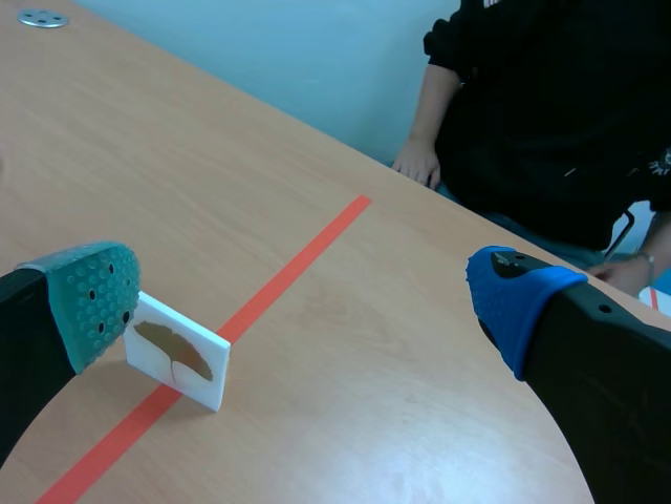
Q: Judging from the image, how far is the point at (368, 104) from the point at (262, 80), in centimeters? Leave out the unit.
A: 27.9
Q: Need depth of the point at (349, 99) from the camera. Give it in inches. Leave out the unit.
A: 42.5
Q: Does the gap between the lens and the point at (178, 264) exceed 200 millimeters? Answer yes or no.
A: yes
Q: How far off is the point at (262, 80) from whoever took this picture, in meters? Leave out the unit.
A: 1.031
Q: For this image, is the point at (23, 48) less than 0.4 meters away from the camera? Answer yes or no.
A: no
